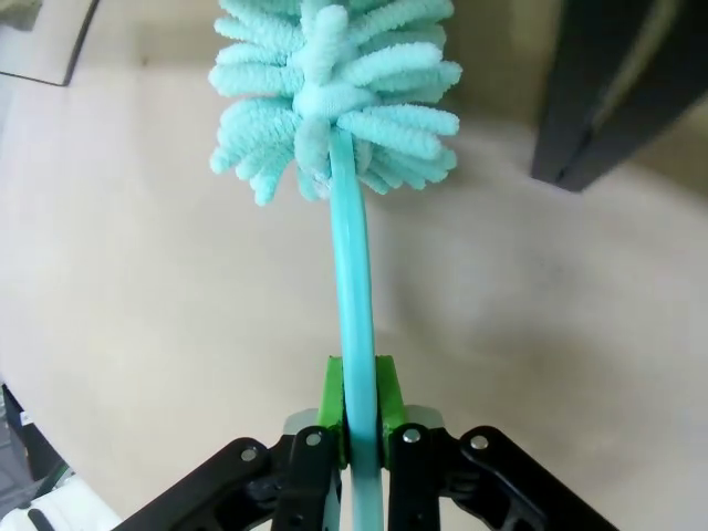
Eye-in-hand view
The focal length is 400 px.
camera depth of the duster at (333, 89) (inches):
3.8
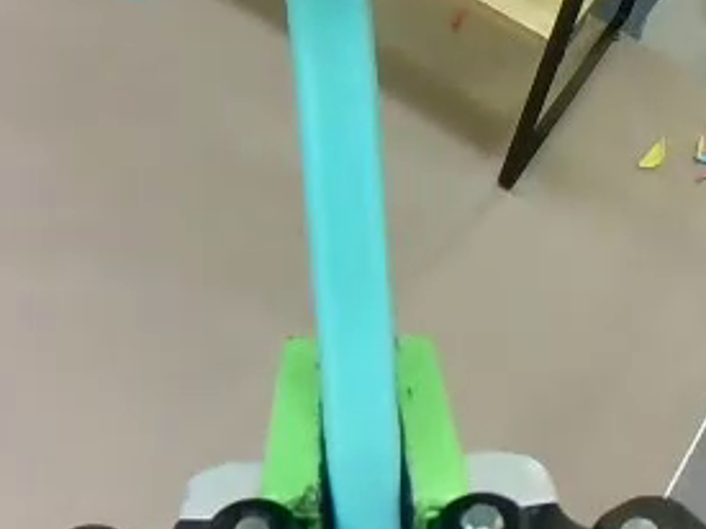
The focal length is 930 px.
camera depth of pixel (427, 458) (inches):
4.6
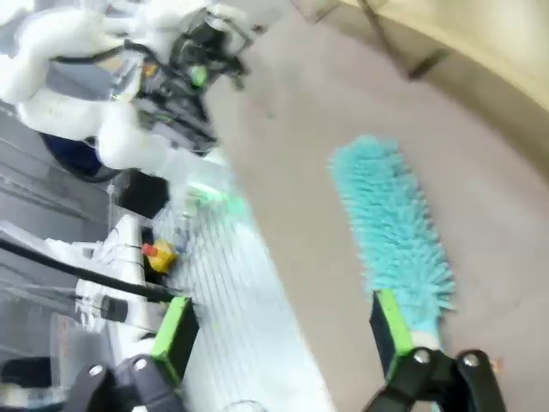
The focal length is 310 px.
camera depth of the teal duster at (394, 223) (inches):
16.3
